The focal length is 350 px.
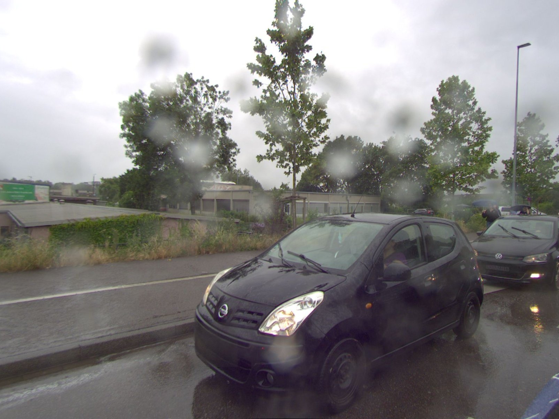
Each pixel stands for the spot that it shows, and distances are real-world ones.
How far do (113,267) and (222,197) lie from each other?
152ft

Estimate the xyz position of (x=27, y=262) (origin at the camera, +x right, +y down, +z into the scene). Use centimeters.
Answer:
(-481, 97, 670)

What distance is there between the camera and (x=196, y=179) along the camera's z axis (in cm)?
3603

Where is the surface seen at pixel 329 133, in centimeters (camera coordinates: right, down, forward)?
(188, -272, 1280)

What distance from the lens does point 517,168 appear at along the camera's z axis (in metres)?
27.7

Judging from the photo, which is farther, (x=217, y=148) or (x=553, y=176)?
(x=217, y=148)

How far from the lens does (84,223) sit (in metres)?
17.3

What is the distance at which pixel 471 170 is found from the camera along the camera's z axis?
18175 millimetres

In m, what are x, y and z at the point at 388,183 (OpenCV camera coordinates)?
(20.00, -4.59, 63.34)

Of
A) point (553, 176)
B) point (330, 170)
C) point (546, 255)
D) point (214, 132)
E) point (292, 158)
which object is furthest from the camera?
point (330, 170)

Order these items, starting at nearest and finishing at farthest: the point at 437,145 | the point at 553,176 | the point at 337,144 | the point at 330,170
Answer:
the point at 437,145
the point at 553,176
the point at 337,144
the point at 330,170

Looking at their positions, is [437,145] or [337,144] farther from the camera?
[337,144]

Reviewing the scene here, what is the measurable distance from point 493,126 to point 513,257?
1581 cm

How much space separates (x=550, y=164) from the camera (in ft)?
84.3

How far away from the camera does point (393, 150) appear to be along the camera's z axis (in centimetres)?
6262

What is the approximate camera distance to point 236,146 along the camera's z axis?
38.5 m

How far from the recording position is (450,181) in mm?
19845

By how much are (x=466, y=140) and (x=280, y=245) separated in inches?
769

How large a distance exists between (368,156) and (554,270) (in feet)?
218

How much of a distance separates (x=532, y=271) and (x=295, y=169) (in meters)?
7.82

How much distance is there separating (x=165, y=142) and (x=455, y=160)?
24.4 metres

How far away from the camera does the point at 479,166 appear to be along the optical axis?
18128mm

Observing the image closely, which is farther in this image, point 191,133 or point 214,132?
point 191,133
